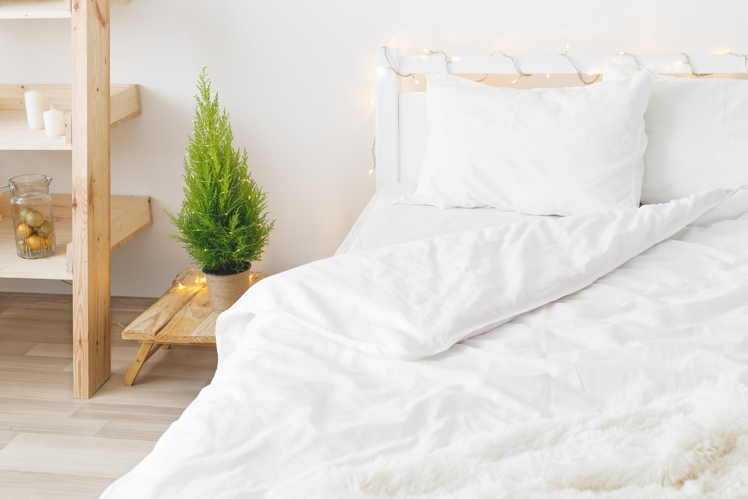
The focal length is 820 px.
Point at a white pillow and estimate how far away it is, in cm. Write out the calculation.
Location: (535, 146)
Endpoints: (425, 152), (645, 141)
Span in pixels = sqrt((645 - 425)^2 + (152 - 141)^2) = 220 px
Actual span ≈ 62.7 cm
Distance = focal length * actual span / span in pixels = 820 * 62.7 / 220 = 233.7 cm
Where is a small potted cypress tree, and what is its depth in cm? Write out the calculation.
Location: (220, 204)
Endpoints: (204, 67), (231, 303)
Span in pixels = sqrt((231 - 204)^2 + (303 - 67)^2) = 238 px
Actual span ≈ 72.2 cm
Distance = focal length * actual span / span in pixels = 820 * 72.2 / 238 = 248.8 cm
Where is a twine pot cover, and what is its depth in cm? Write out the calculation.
Location: (227, 289)
Endpoints: (210, 298), (251, 274)
Span in pixels = sqrt((251 - 210)^2 + (298 - 274)^2) = 48 px
Actual span ≈ 14.8 cm
Distance = focal length * actual span / span in pixels = 820 * 14.8 / 48 = 252.8 cm
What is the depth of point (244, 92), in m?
2.815
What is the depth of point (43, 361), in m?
2.665
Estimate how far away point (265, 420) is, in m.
1.422
